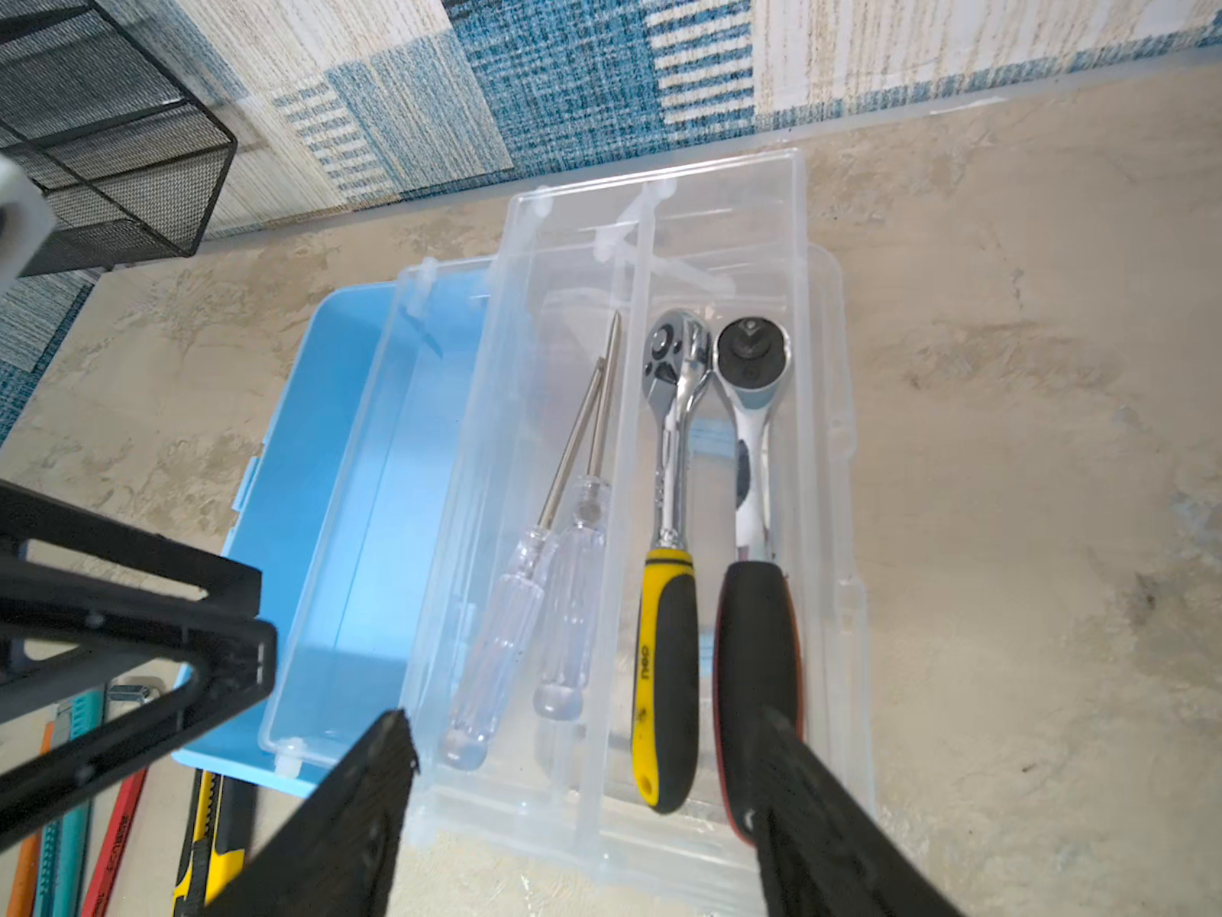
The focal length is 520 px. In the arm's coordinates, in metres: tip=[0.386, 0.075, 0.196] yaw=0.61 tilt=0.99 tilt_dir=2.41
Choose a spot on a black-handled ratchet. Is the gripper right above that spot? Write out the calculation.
Black-handled ratchet: pixel (756, 634)
Where the gripper would land: (642, 745)
Gap right in the image ≈ 0.034 m
Gap up in the image ≈ 0.026 m
Image right, in the arm's axes = (cos(yaw), sin(yaw)) = (cos(0.61), sin(0.61)) = (0.820, 0.573)
Image up, in the arm's axes = (-sin(yaw), cos(yaw)) = (-0.573, 0.820)
Move = gap right × image right + gap up × image up = 0.034 × (0.820, 0.573) + 0.026 × (-0.573, 0.820) = (0.013, 0.041) m
Goal = tip + move = (0.386, 0.075) + (0.013, 0.041) = (0.399, 0.116) m
Distance to move = √(0.013² + 0.041²) = 0.043 m
Lined up (within 0.02 m)? 0.043 ≥ 0.02, so no
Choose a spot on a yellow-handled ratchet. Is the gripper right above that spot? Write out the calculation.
Yellow-handled ratchet: pixel (667, 634)
Where the gripper would land: (642, 745)
Gap right in the image ≈ 0.010 m
Gap up in the image ≈ 0.026 m
Image right, in the arm's axes = (cos(yaw), sin(yaw)) = (cos(0.61), sin(0.61)) = (0.820, 0.573)
Image up, in the arm's axes = (-sin(yaw), cos(yaw)) = (-0.573, 0.820)
Move = gap right × image right + gap up × image up = 0.010 × (0.820, 0.573) + 0.026 × (-0.573, 0.820) = (-0.007, 0.027) m
Goal = tip + move = (0.386, 0.075) + (-0.007, 0.027) = (0.379, 0.102) m
Distance to move = √((-0.007)² + 0.027²) = 0.028 m
Lined up (within 0.02 m)? 0.028 ≥ 0.02, so no
